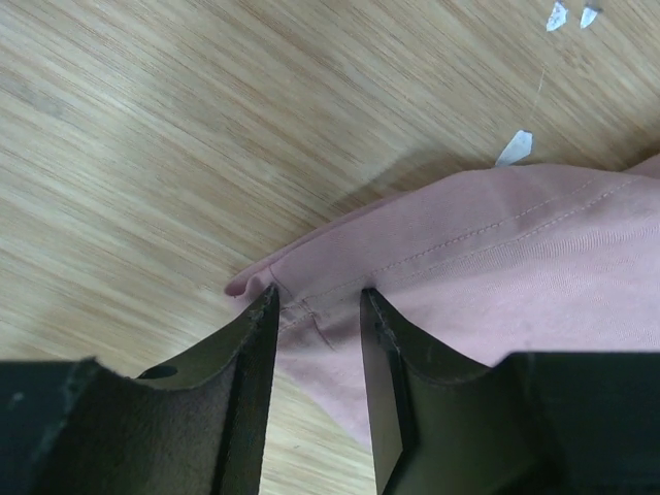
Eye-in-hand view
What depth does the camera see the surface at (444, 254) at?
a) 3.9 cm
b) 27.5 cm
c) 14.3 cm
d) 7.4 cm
c) 14.3 cm

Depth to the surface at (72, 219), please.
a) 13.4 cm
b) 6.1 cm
a) 13.4 cm

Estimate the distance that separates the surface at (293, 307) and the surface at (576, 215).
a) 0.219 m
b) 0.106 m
b) 0.106 m

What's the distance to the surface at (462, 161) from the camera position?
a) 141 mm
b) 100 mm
a) 141 mm

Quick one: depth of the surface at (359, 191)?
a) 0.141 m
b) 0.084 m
a) 0.141 m

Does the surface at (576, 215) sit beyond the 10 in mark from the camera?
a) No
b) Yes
a) No

